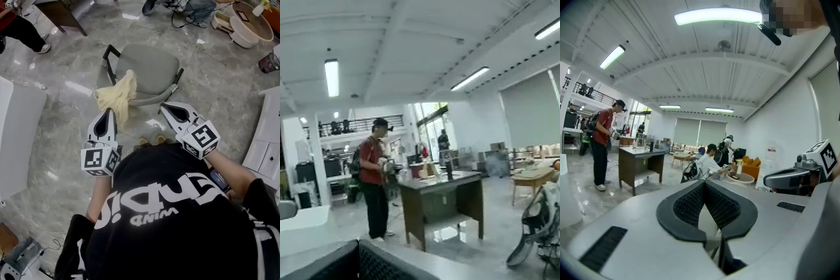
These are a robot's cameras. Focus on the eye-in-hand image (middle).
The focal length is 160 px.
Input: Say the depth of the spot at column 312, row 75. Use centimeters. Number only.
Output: 249.1
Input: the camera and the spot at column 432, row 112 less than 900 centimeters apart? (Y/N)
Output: Y.
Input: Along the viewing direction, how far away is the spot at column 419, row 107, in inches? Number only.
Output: 198.1
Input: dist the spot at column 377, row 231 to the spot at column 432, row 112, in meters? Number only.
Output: 4.024
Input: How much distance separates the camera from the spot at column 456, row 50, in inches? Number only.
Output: 123.3
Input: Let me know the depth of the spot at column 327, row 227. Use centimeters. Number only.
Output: 109.5
